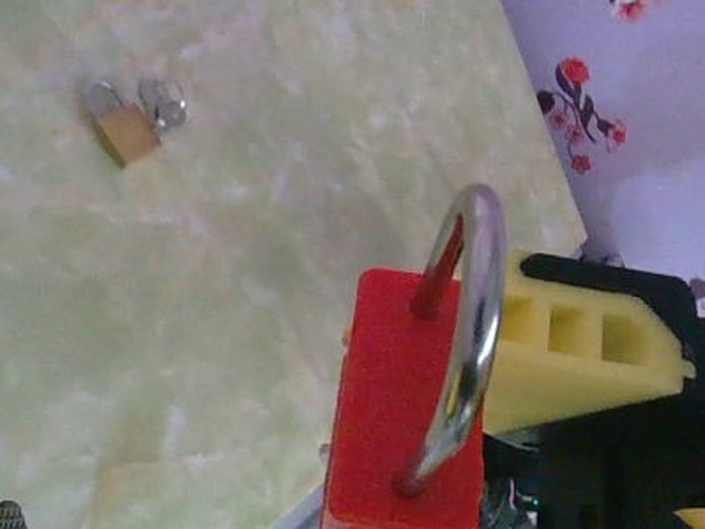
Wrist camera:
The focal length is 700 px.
As far as I can tell, the surface at [6, 15] is thirty-one centimetres from the camera.
The image puts the surface at [9, 53] at a depth of thirty-one centimetres.
The depth gap between the surface at [515, 383] and the farther surface at [11, 181] is fifteen centimetres.
From the viewpoint of this photo, the surface at [303, 437] is thirty-eight centimetres away.
The image puts the surface at [244, 62] at a depth of forty-one centimetres.
The distance from the surface at [11, 181] to the surface at [9, 53] is six centimetres.
Measured from the camera, the surface at [675, 11] is sixty-four centimetres away.
